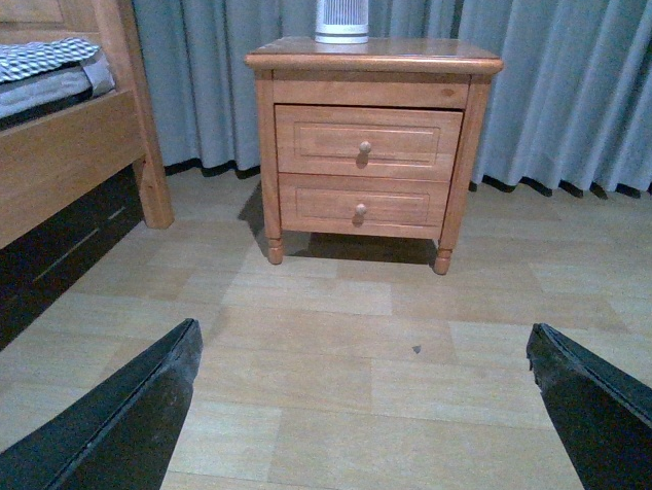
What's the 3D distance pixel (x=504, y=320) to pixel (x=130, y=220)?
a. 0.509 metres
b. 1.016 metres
b
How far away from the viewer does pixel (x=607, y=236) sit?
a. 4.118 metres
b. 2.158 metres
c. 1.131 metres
c
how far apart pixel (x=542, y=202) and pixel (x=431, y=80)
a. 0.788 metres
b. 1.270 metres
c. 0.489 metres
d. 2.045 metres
a
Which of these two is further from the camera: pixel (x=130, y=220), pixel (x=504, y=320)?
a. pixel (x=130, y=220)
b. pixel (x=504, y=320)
a
